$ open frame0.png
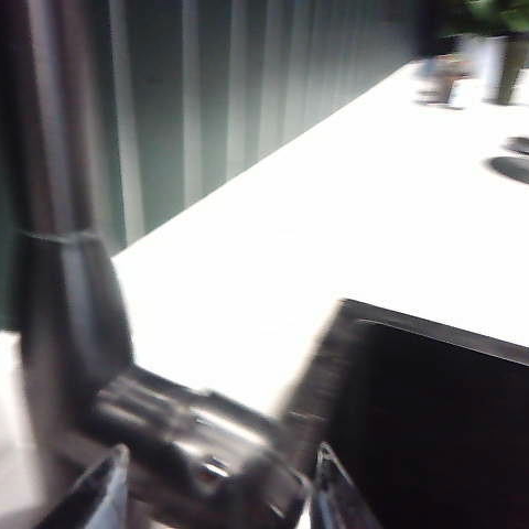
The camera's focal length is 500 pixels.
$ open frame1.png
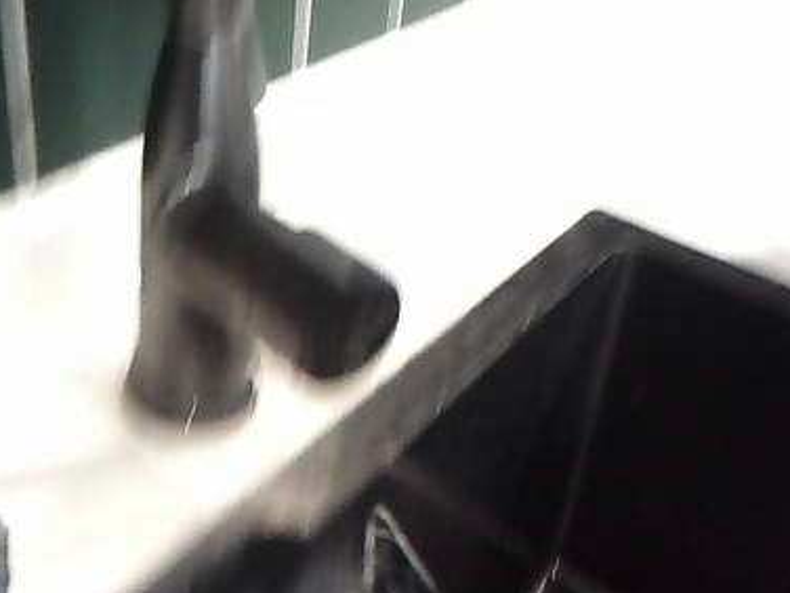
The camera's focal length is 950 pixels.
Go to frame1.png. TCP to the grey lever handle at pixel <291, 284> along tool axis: 15.2 centimeters
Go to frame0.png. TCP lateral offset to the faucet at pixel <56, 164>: left: 4.8 centimeters
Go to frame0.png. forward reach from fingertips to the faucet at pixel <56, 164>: 6.5 centimeters
